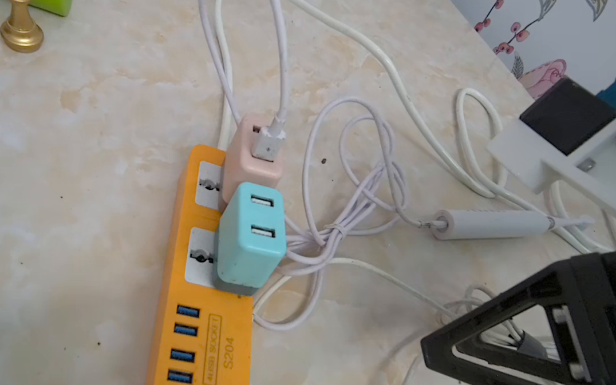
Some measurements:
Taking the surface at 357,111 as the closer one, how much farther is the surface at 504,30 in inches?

approx. 13.3 in

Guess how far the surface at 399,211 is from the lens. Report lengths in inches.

approx. 14.2 in

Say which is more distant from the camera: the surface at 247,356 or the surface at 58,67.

the surface at 58,67

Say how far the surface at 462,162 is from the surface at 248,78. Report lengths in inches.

approx. 10.0 in

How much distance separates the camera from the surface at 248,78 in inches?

approx. 14.6 in

